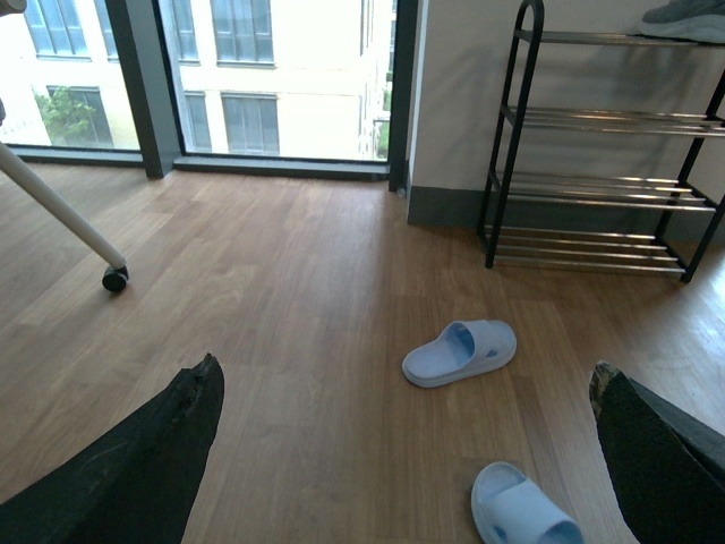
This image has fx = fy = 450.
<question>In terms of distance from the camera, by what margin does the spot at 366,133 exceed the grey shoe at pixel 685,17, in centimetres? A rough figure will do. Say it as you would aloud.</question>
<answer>Ninety-two centimetres.</answer>
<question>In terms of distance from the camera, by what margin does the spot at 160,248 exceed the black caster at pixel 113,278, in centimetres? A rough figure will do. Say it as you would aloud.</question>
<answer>Seventeen centimetres.</answer>
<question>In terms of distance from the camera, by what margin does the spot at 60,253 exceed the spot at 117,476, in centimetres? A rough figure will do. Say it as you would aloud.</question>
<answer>One hundred eight centimetres.</answer>
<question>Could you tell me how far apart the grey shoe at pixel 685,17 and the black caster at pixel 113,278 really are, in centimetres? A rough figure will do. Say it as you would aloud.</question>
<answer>One hundred thirty centimetres.</answer>
